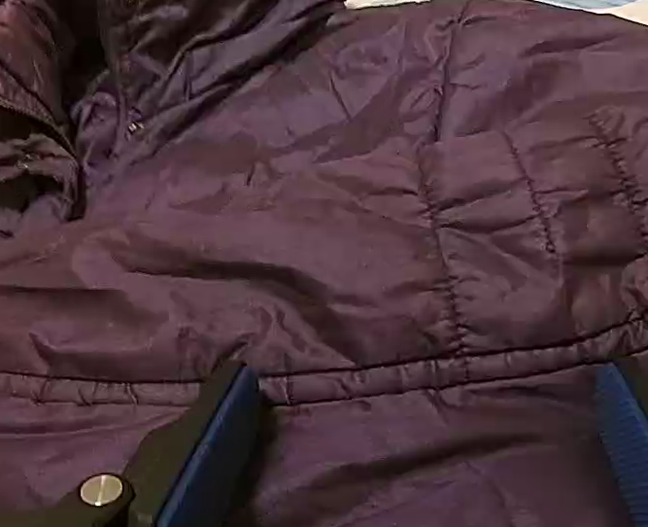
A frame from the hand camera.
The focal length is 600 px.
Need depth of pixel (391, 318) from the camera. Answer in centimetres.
Roughly 12.4 centimetres.
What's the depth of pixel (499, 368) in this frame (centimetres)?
Roughly 11.7 centimetres.
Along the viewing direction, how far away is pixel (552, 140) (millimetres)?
Roughly 134 millimetres.
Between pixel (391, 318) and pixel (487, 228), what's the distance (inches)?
Roughly 1.2 inches.
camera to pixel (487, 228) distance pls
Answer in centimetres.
Roughly 12.8 centimetres.
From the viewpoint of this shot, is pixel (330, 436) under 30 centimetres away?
Yep.
